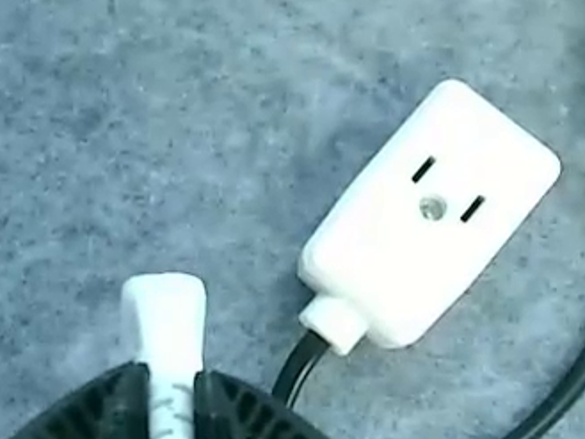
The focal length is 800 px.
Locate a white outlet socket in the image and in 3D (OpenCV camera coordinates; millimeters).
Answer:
[429, 212], at (27, -1, 161)

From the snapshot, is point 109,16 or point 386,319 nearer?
point 386,319

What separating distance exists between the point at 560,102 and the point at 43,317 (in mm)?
125

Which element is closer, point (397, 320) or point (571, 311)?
point (397, 320)

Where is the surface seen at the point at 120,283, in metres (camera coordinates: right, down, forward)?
(-0.036, 0.013, 0.165)

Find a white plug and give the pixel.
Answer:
(164, 347)

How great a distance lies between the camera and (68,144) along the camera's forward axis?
17.1 centimetres

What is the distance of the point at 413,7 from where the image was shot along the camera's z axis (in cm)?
19.0

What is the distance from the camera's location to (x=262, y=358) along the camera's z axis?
16.5cm

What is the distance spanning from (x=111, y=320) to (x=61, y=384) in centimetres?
1.6

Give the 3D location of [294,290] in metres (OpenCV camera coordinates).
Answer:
(0.000, 0.015, 0.170)

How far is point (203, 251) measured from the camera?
0.555 ft

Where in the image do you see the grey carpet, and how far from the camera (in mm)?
(93, 79), 175 mm

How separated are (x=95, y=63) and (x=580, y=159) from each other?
0.111m

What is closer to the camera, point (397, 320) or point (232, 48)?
point (397, 320)

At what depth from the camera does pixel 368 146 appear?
0.180 m

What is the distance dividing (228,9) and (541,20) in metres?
0.073

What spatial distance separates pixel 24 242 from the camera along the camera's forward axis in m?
0.165

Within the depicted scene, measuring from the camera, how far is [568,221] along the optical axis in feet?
0.596

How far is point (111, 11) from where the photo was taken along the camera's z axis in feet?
0.590
